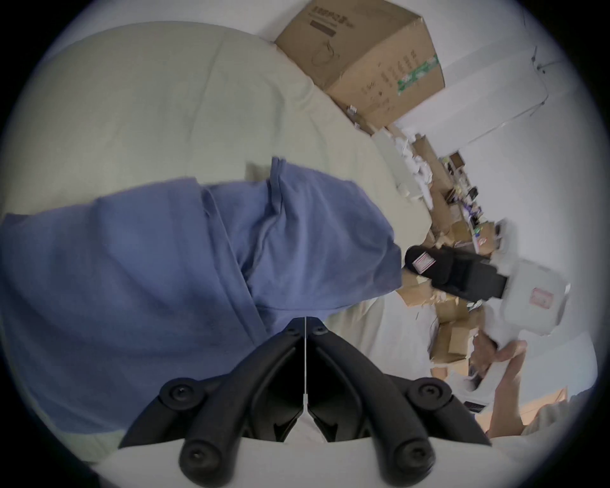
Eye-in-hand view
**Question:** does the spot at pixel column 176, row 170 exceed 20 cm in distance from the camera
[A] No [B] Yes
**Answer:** [A]

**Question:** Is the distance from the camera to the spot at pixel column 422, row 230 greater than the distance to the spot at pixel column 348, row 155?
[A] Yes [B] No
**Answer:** [A]

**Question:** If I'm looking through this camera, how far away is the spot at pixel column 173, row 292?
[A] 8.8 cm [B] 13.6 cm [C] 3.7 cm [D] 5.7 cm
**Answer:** [A]

